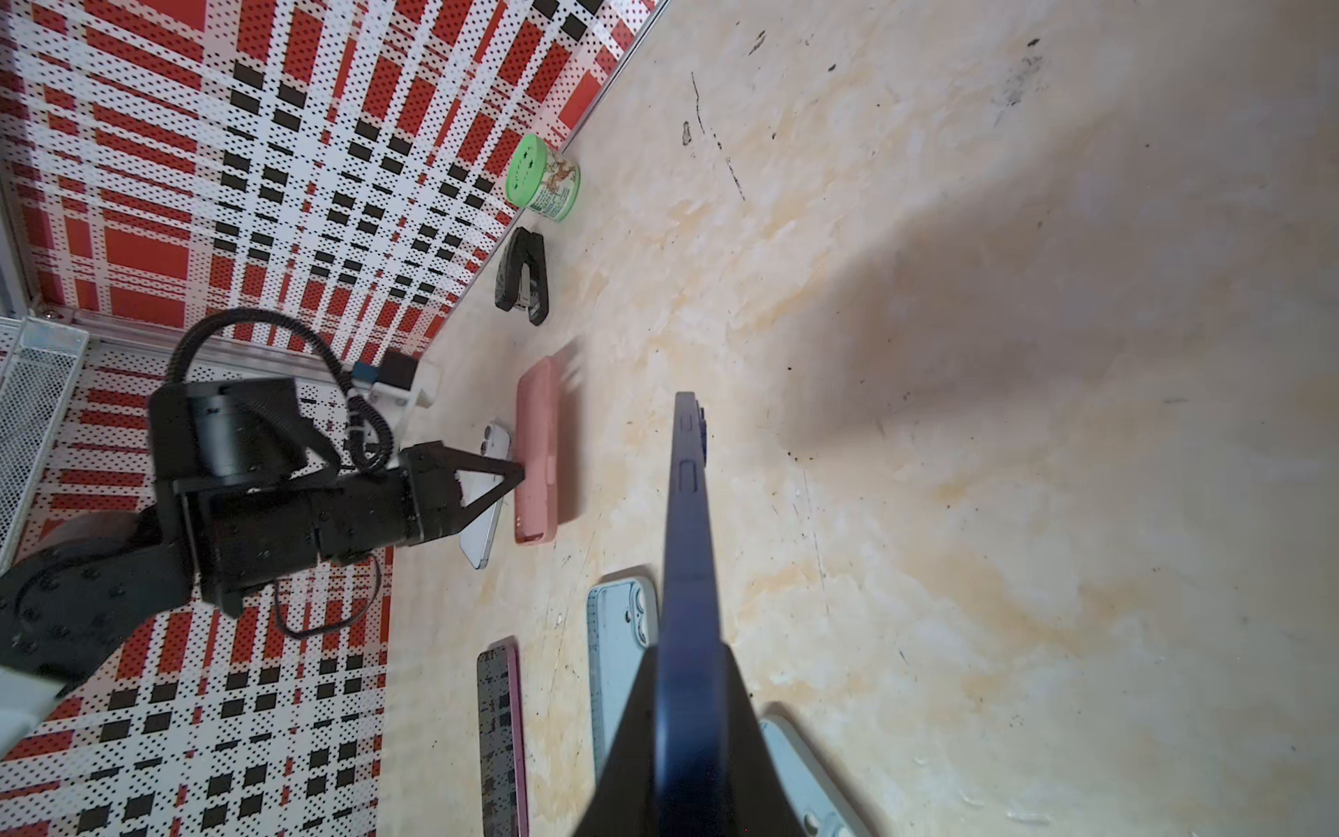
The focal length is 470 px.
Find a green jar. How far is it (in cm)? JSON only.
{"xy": [542, 178], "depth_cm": 46.7}
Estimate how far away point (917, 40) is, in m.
0.246
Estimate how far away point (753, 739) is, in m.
0.070
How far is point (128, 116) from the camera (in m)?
0.472
